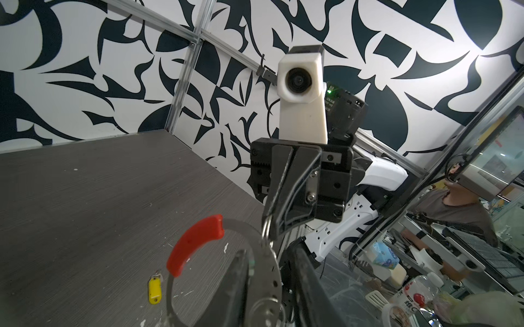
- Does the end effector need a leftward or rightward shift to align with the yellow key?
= left
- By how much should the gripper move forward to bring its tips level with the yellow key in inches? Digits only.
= 6.4
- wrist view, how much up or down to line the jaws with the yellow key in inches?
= down 12.2
